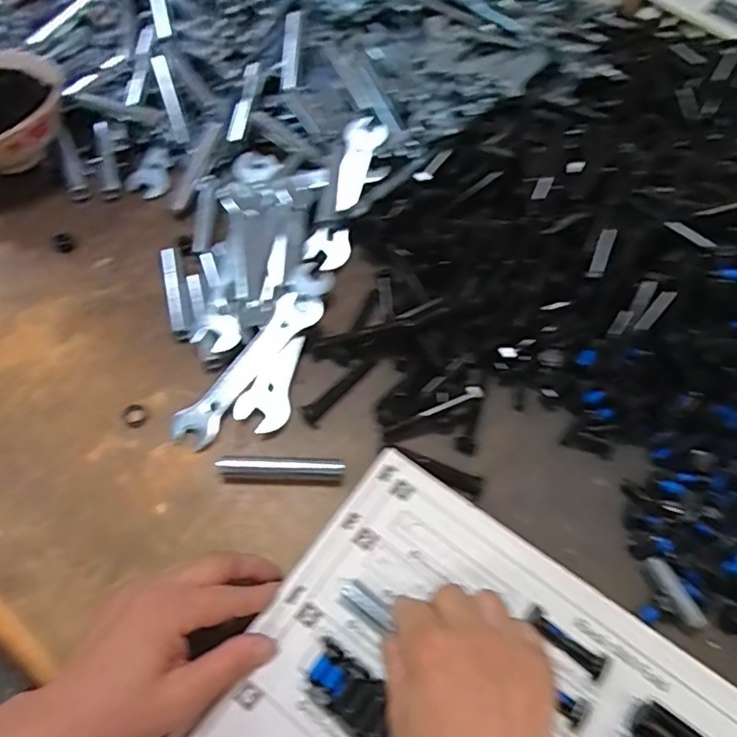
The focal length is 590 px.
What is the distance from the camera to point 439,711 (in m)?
0.279

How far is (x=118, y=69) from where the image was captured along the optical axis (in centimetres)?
61.2

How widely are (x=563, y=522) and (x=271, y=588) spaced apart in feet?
0.700

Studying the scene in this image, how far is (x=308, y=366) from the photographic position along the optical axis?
0.487m

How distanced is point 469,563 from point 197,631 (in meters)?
0.177

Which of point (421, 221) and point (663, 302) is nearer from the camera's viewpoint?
point (663, 302)

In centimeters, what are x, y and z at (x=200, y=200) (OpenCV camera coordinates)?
(-15.8, -15.9, 55.6)

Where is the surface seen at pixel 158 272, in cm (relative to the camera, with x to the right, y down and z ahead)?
(-18.4, -8.5, 51.8)

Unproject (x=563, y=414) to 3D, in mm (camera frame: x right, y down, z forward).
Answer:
(158, 37, 477)

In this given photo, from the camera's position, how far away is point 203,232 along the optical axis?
536 millimetres

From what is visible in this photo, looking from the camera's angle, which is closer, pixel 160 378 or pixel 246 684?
pixel 246 684

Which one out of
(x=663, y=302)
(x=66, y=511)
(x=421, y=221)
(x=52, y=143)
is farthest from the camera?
(x=52, y=143)

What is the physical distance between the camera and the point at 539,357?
0.473 meters

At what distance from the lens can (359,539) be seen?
1.298 ft

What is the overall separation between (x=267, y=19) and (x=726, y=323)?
54.1 centimetres

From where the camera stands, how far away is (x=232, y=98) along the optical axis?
597 mm

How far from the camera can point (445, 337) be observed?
47.7 cm

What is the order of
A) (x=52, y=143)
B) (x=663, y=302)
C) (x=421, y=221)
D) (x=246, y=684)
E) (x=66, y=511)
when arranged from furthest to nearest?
1. (x=52, y=143)
2. (x=421, y=221)
3. (x=663, y=302)
4. (x=66, y=511)
5. (x=246, y=684)

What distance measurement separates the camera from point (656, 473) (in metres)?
0.450

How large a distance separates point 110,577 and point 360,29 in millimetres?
609

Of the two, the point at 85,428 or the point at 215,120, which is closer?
the point at 85,428

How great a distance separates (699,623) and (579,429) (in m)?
0.149

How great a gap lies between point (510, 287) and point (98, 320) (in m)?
0.345
